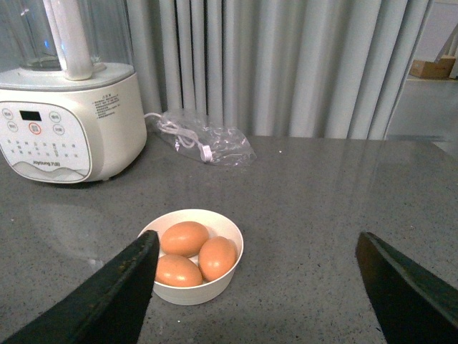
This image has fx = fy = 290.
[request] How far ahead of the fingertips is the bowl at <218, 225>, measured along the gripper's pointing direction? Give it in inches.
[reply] 7.8 in
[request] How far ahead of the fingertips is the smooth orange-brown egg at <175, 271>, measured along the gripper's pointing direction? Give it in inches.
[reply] 4.8 in
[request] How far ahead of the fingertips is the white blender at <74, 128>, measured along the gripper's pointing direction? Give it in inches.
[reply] 12.1 in
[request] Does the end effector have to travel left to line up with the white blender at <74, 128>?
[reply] yes
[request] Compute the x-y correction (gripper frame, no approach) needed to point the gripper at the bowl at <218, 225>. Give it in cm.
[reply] left: 2.2 cm, down: 16.1 cm
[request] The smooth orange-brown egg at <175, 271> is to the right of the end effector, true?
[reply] no
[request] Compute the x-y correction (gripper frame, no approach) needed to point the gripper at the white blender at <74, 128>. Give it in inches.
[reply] left: 9.1 in, down: 2.9 in
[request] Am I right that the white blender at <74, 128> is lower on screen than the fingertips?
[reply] no
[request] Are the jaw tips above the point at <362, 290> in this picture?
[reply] yes
